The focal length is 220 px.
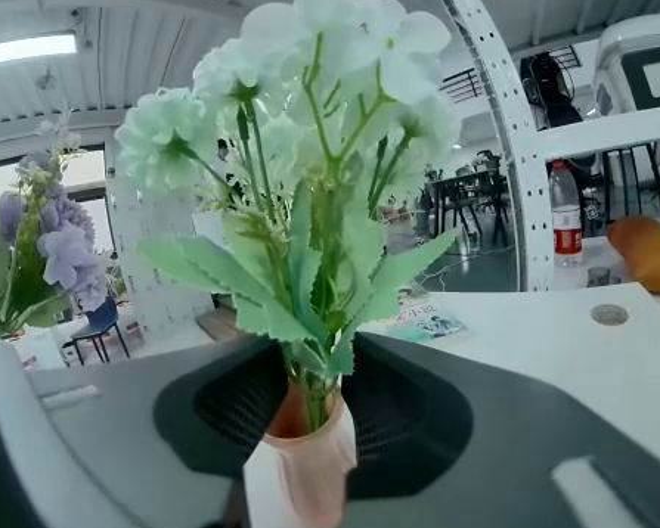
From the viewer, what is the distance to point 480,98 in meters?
3.63

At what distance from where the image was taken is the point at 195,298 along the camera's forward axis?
2506 mm

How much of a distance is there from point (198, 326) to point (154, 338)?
548mm

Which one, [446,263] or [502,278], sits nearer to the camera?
[502,278]

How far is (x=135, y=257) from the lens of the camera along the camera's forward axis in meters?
1.96

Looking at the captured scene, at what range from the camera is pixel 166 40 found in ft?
3.75

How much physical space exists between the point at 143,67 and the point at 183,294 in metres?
2.64

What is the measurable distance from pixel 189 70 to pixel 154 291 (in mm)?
2509

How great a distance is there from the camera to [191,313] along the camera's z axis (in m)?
2.46

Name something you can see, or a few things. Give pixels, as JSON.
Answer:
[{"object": "pinkish soft vase", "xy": [301, 475]}]

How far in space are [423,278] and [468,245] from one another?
752mm

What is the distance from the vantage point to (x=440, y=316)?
34.6 centimetres

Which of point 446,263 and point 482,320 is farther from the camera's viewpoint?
point 446,263

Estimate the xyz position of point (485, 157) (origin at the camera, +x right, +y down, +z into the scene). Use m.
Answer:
(1.717, -1.103, 1.999)

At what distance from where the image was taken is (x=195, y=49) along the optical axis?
1.34m

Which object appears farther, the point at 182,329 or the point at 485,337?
the point at 182,329

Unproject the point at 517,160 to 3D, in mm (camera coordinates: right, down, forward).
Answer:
(340, -171, 307)

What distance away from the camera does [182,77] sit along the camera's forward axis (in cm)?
169.5
